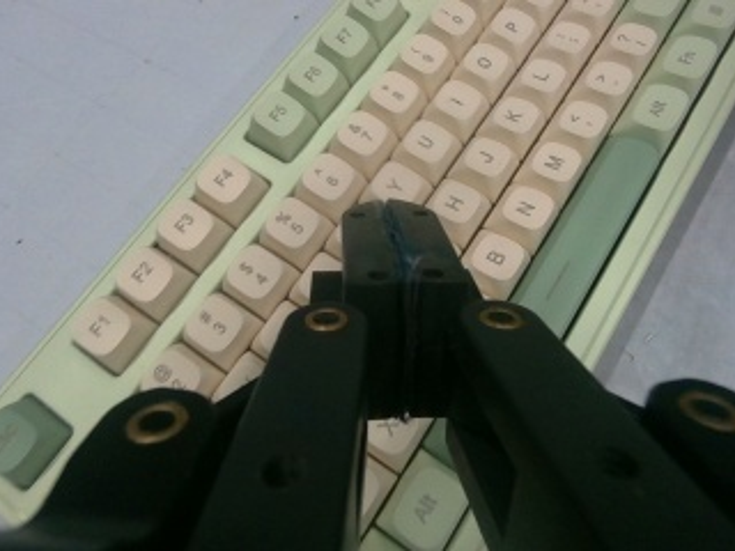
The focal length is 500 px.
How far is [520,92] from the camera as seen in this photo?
0.169 m

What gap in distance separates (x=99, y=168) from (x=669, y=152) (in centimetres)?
21.9

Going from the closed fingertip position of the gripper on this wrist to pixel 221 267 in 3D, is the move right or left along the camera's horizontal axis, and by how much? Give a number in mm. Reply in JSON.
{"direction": "left", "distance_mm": 48}

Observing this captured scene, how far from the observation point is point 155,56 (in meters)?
0.232

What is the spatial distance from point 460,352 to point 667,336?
0.118 metres

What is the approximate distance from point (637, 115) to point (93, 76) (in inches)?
9.10

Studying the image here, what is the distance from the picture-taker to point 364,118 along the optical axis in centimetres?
16.3

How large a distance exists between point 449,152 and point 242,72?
0.115 meters

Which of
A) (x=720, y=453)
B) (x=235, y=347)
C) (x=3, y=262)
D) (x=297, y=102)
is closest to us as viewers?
(x=720, y=453)

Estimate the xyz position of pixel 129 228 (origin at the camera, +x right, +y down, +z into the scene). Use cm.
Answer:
(-9.6, -1.9, 19.8)

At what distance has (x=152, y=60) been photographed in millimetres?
231

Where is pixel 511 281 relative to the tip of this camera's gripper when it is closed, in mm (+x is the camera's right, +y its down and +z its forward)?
(39, 6, 37)

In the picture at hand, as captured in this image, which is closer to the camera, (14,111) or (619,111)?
(619,111)

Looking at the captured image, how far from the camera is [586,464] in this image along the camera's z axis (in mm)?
53

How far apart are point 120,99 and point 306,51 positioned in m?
0.101

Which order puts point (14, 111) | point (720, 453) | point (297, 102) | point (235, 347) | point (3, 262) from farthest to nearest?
1. point (14, 111)
2. point (3, 262)
3. point (297, 102)
4. point (235, 347)
5. point (720, 453)

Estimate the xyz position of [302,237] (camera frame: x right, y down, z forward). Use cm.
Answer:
(-2.0, -1.1, 15.0)

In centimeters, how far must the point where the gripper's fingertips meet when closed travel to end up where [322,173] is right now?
5.9

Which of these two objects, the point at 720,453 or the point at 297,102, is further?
the point at 297,102

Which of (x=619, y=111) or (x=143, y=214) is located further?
(x=143, y=214)

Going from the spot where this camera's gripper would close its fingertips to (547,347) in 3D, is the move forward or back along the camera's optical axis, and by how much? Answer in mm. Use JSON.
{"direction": "back", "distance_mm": 36}

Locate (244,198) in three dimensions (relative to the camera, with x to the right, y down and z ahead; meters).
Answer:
(-0.039, -0.024, 0.157)

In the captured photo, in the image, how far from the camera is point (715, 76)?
0.172 meters

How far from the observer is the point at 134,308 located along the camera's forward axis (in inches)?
5.77

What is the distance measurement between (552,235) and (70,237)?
0.601 feet

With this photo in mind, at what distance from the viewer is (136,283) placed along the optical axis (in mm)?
145

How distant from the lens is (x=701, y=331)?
0.162 m
